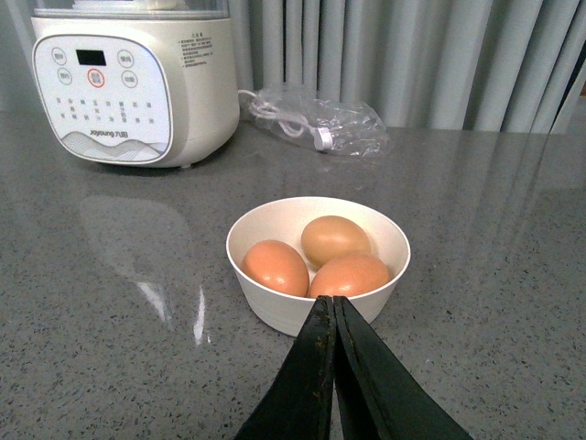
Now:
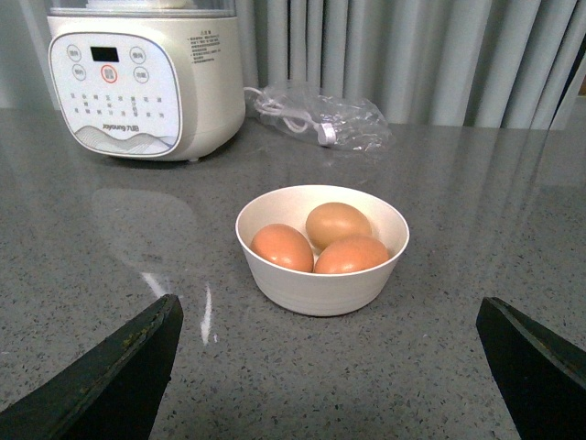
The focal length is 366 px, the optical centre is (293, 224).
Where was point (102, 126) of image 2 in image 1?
[89, 132]
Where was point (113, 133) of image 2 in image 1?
[101, 139]
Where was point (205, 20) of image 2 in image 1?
[197, 22]
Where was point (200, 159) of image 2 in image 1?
[192, 165]
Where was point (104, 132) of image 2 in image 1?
[92, 138]
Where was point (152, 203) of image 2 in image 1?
[141, 214]
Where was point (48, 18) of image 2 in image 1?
[33, 20]
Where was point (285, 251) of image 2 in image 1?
[278, 272]
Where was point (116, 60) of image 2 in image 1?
[103, 63]
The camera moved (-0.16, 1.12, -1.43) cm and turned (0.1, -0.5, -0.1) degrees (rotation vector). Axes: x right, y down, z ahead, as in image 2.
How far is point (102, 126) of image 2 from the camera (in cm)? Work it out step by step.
Same point in image 1: (89, 132)
Lens distortion: small
Without the rotation = (89, 132) rotated by (-0.1, 0.5, 0.1) degrees = (93, 133)
Shift in x = 93 - 102 = -9 px, too small to triangulate
Depth ≈ 40.9 cm
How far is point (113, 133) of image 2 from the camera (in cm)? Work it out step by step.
Same point in image 1: (101, 139)
Lens distortion: small
Without the rotation = (101, 139) rotated by (-0.1, 0.5, 0.1) degrees = (105, 140)
Shift in x = 105 - 113 = -8 px, too small to triangulate
Depth ≈ 41.1 cm
